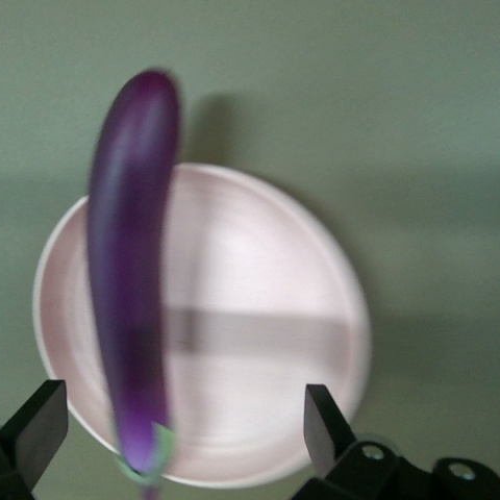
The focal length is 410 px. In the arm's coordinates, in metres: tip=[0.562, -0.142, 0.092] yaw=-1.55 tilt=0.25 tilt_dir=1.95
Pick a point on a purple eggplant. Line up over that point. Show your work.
Purple eggplant: pixel (138, 145)
Going straight down, the gripper lands at: (228, 331)
Error right in the picture: about -0.029 m
Error up in the picture: about 0.108 m
Picture right, in the arm's axes = (cos(yaw), sin(yaw)) = (cos(-1.55), sin(-1.55)) = (0.021, -1.000)
Picture up, in the arm's axes = (-sin(yaw), cos(yaw)) = (1.000, 0.021)
Move = error right * picture right + error up * picture up = -0.029 * (0.021, -1.000) + 0.108 * (1.000, 0.021) = (0.107, 0.031) m
New position = tip + move = (0.562, -0.142) + (0.107, 0.031) = (0.669, -0.111) m
Distance to move = sqrt(0.107^2 + 0.031^2) = 0.111 m
Lined up before moving (within 0.02 m)? 0.111 >= 0.02, so no
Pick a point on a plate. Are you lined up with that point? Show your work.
Plate: pixel (265, 304)
Going straight down, the gripper lands at: (228, 331)
Error right in the picture: about 0.022 m
Error up in the picture: about 0.019 m
Picture right, in the arm's axes = (cos(yaw), sin(yaw)) = (cos(-1.55), sin(-1.55)) = (0.021, -1.000)
Picture up, in the arm's axes = (-sin(yaw), cos(yaw)) = (1.000, 0.021)
Move = error right * picture right + error up * picture up = 0.022 * (0.021, -1.000) + 0.019 * (1.000, 0.021) = (0.019, -0.022) m
New position = tip + move = (0.562, -0.142) + (0.019, -0.022) = (0.581, -0.164) m
Distance to move = sqrt(0.019^2 + (-0.022)^2) = 0.029 m
Lined up (within 0.02 m)? 0.029 >= 0.02, so no
